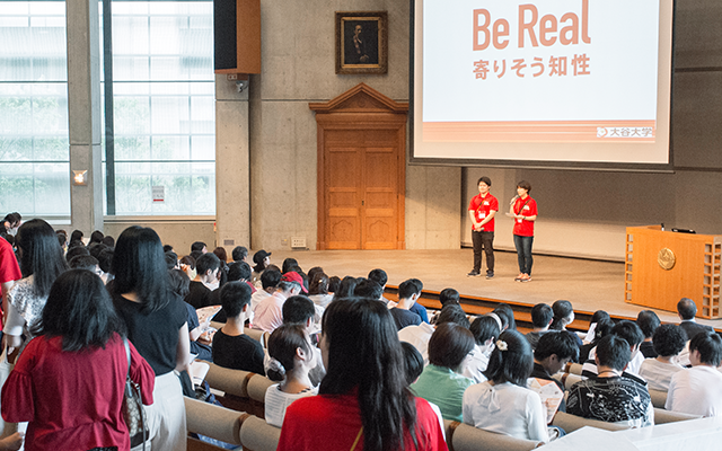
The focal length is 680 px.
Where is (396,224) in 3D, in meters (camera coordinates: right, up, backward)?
(0.60, 0.01, -11.50)

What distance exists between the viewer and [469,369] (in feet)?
11.6

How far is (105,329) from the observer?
2092 mm

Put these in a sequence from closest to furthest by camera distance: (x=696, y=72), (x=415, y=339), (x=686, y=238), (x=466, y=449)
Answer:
1. (x=466, y=449)
2. (x=415, y=339)
3. (x=686, y=238)
4. (x=696, y=72)

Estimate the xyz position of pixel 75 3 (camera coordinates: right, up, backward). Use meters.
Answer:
(-4.80, 3.72, -11.46)

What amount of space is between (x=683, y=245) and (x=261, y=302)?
175 inches

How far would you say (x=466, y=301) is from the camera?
25.7 feet

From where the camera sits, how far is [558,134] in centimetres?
849

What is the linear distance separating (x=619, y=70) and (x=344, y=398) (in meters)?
7.39

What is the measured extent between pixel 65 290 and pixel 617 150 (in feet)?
23.5

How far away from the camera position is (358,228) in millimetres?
11477

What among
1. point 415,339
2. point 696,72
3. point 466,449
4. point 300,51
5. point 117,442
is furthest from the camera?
point 300,51

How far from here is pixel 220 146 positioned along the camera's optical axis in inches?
450

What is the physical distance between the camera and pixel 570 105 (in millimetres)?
8320

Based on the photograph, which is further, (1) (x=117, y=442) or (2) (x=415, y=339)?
(2) (x=415, y=339)

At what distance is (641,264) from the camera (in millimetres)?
7352

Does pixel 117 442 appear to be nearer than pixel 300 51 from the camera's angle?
Yes

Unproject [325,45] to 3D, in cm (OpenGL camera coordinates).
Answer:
(-59, 297, -1129)

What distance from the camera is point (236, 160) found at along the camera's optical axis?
11461 mm

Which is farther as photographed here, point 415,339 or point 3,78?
point 3,78

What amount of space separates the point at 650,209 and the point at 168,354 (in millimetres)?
9011

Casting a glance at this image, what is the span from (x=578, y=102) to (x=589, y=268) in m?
2.72

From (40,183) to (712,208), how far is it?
11109mm
